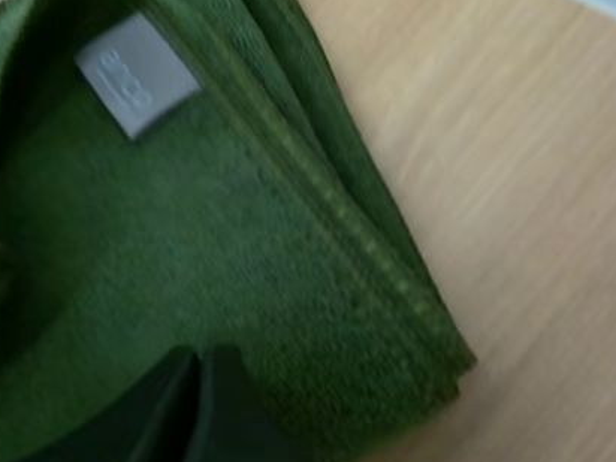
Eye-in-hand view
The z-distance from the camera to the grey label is 16.1 centimetres.
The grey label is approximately 2.5 centimetres in width.
